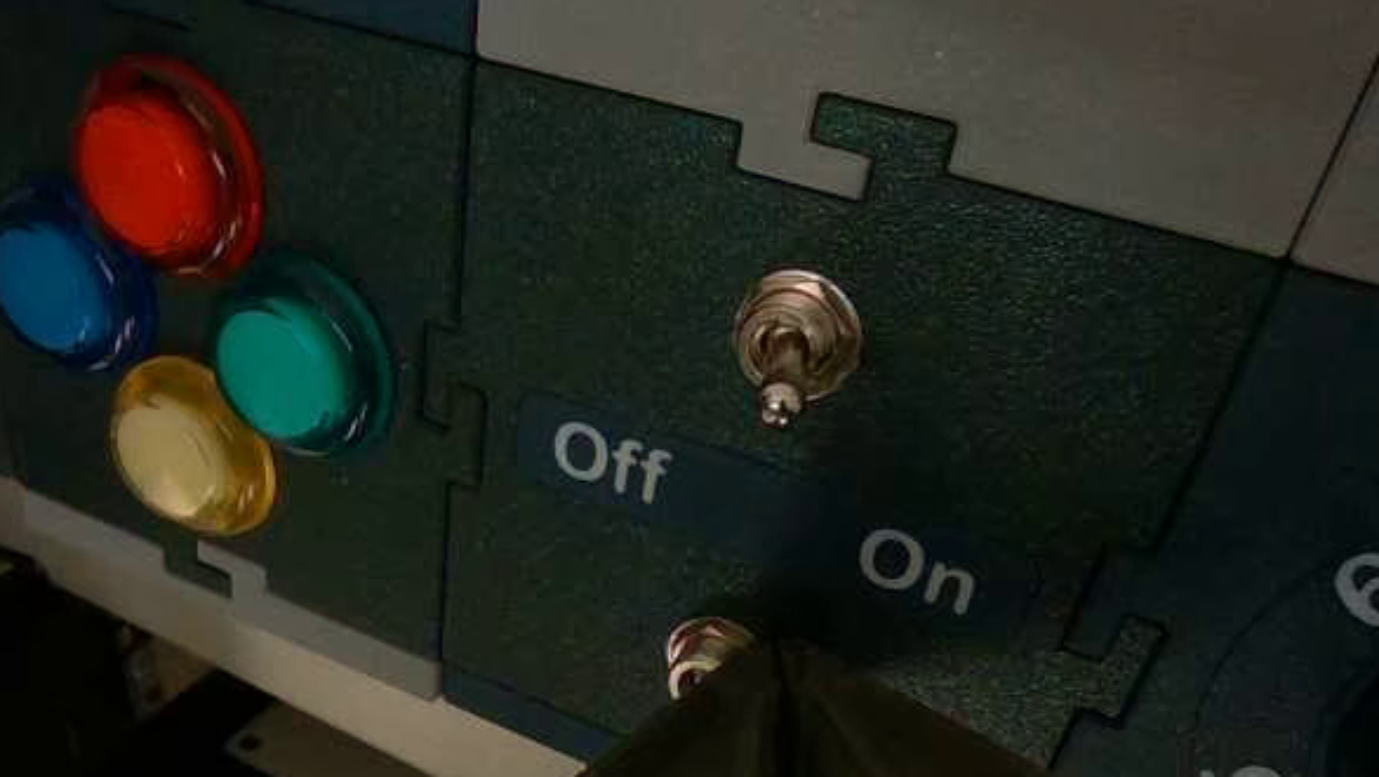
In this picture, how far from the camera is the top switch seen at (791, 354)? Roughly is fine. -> Its depth is about 12 cm.
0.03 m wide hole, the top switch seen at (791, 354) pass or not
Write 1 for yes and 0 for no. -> 1
